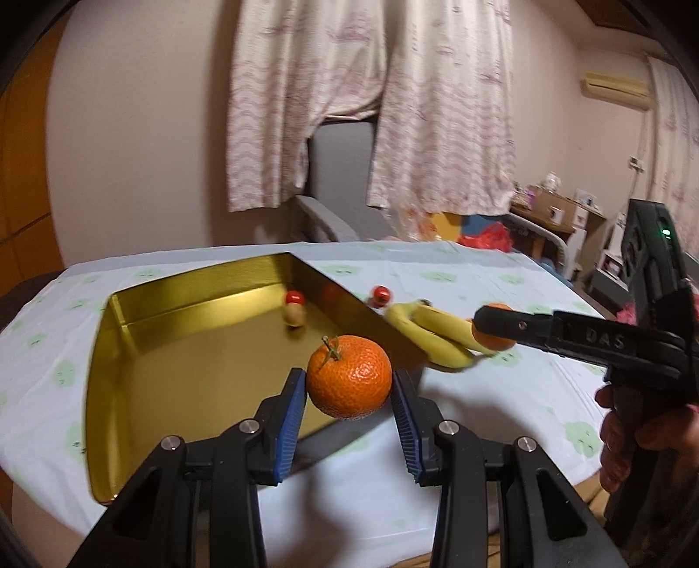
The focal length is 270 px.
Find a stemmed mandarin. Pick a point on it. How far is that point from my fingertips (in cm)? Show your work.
Where the fingertips would meet: pixel (346, 373), depth ≈ 13.1 cm
Stemmed mandarin: pixel (348, 377), depth ≈ 10.2 cm
Forward = object depth − fingertip depth = 10.2 − 13.1 = -2.9 cm
Right of the fingertips ≈ 0.1 cm
Down from the fingertips ≈ -0.6 cm
Straight-line distance = √(forward² + right² + down²) = √((-2.9)² + 0.1² + (-0.6)²) = 3.0 cm
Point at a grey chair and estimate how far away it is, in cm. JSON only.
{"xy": [341, 184], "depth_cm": 102.2}
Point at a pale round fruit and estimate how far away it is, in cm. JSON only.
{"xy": [294, 316], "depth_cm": 30.7}
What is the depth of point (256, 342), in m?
0.29
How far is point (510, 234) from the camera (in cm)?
148.9
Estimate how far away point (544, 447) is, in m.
0.18
